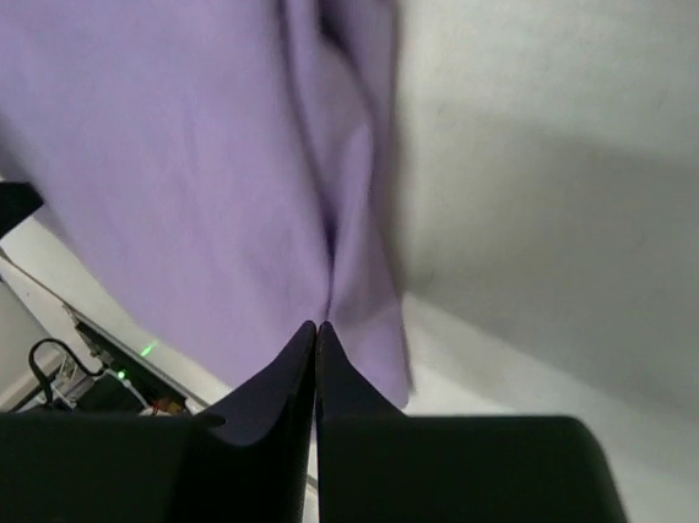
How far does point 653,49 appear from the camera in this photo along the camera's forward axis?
3.28 inches

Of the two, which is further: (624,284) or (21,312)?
(21,312)

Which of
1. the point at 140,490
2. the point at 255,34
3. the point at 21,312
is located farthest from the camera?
the point at 21,312

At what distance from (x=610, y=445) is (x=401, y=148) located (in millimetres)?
115

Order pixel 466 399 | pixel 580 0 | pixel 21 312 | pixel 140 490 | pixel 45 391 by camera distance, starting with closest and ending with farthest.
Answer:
pixel 140 490 → pixel 580 0 → pixel 466 399 → pixel 45 391 → pixel 21 312

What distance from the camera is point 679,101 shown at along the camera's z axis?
86 millimetres

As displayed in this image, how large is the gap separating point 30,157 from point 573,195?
0.790 ft

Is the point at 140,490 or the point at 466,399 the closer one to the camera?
the point at 140,490

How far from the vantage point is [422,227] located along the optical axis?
14.0 cm

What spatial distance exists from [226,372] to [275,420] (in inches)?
7.06

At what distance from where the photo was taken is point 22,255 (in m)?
0.519

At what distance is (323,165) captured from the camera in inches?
4.91

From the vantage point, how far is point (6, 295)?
0.741m

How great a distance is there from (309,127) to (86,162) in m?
0.128

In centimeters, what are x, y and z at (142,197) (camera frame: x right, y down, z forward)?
(-8.1, -2.5, 18.6)

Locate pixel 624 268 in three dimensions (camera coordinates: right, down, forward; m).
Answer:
(0.064, 0.002, 0.112)

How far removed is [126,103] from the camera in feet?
0.509

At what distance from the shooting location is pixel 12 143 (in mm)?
230

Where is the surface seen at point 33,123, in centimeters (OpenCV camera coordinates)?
(-13.6, -6.0, 20.3)

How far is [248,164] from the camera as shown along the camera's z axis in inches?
5.34

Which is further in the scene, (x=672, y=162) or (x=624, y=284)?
(x=624, y=284)

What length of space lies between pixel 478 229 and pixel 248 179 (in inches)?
2.62
